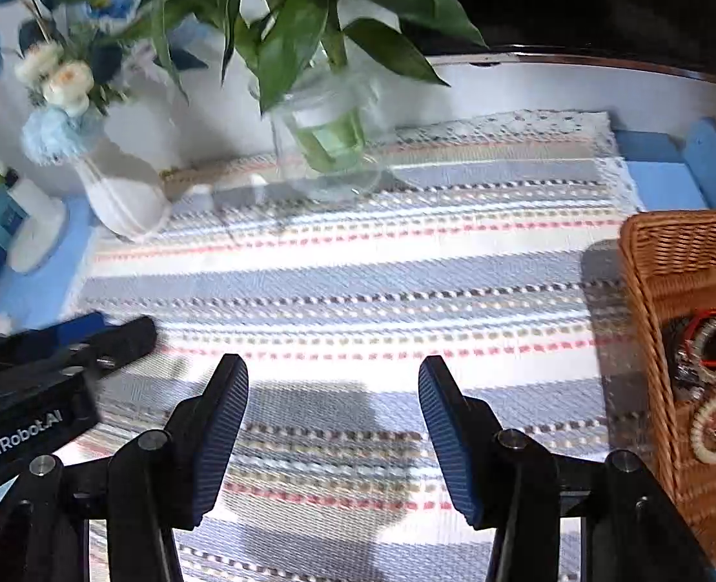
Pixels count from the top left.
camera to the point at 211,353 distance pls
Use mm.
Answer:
370
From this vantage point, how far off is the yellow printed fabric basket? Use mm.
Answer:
Not visible
